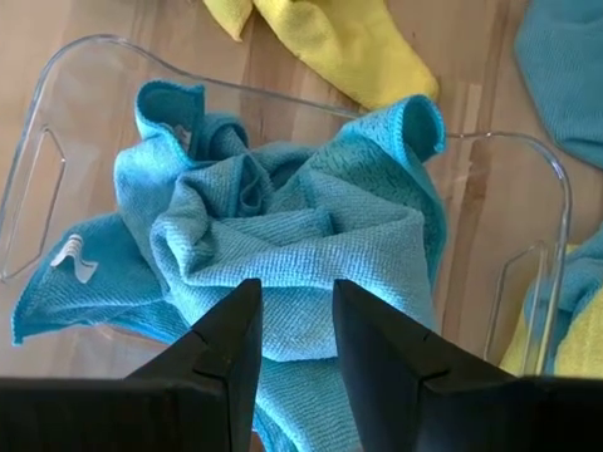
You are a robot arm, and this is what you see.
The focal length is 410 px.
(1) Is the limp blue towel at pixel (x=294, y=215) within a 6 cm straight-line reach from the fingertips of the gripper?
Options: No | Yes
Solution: No
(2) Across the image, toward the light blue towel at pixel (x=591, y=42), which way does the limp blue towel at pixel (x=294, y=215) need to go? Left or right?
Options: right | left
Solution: right
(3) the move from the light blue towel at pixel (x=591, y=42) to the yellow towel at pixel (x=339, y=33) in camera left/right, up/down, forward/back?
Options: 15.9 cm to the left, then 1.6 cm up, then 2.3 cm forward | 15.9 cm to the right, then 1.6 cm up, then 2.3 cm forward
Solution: 15.9 cm to the left, then 1.6 cm up, then 2.3 cm forward
